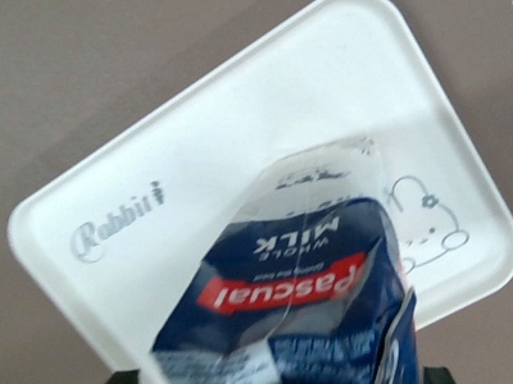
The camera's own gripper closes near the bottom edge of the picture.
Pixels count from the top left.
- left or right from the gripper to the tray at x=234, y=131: left
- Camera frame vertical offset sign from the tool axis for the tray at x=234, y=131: up
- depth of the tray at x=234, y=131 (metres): 0.311
